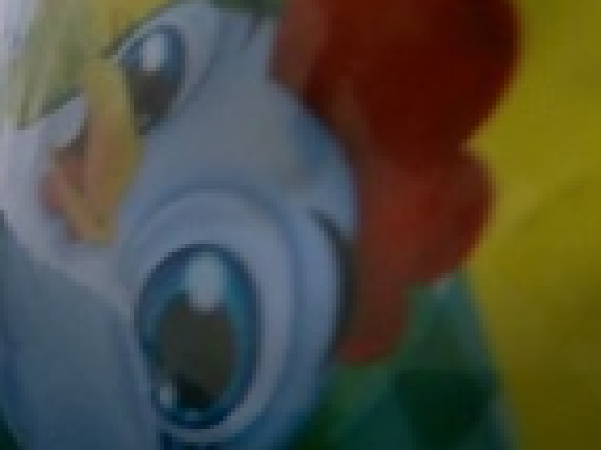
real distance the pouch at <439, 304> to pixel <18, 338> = 0.04 m
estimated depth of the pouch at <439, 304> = 0.05 m
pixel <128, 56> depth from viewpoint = 0.06 m
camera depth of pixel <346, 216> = 0.05 m
